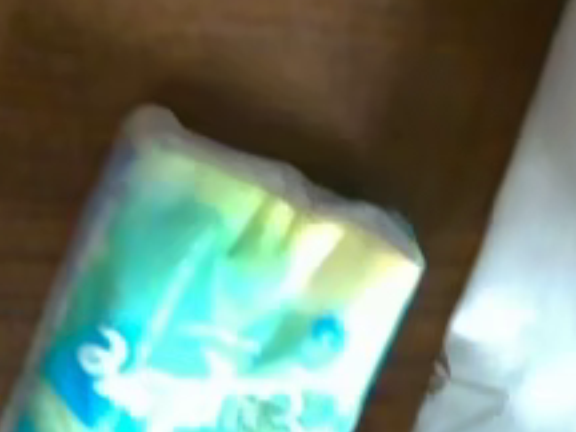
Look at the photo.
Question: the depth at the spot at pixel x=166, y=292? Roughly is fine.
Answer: 11 centimetres

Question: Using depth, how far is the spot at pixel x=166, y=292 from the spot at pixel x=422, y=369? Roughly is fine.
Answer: 7 centimetres

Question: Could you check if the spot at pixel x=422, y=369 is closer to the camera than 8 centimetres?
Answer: No

